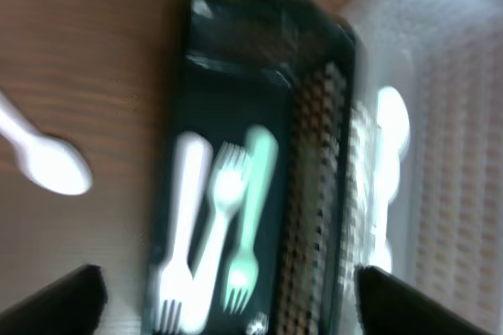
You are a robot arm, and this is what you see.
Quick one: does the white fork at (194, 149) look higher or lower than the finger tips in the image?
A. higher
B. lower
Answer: A.
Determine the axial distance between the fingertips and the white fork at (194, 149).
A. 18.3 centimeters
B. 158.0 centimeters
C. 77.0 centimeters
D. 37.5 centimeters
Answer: A.
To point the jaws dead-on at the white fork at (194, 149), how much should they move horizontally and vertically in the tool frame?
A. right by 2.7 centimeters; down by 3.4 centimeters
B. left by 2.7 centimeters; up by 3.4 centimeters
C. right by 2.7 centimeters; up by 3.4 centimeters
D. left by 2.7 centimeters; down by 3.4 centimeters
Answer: D.
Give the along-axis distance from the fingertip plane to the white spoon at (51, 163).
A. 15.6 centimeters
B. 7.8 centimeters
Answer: A.
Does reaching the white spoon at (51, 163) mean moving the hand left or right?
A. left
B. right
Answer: A.
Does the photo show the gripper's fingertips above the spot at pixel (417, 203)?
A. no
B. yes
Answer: A.
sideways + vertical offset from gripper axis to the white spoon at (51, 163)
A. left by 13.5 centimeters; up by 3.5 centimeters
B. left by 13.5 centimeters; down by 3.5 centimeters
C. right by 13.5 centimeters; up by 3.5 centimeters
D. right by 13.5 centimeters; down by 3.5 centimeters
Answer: B.
